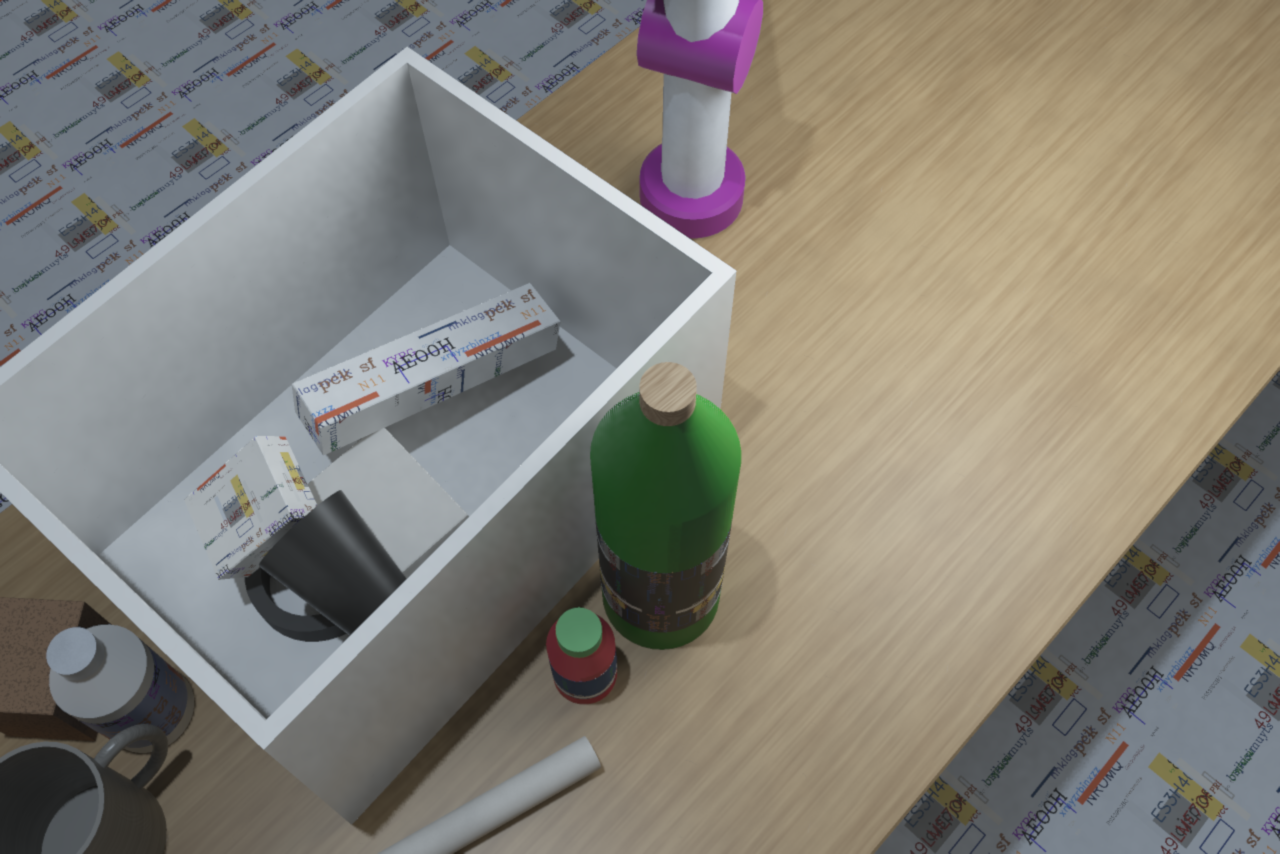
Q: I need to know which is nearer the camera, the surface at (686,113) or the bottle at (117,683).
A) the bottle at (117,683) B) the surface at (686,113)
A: A
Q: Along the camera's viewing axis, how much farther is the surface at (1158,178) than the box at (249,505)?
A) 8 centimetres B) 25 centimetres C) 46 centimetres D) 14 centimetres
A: B
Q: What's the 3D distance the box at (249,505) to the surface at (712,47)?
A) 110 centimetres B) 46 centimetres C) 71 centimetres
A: B
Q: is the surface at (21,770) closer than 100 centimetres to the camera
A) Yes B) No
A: A
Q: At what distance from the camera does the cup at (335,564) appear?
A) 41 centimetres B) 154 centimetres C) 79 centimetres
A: C
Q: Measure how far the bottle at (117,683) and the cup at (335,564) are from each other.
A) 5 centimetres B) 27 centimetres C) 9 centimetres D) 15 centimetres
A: D
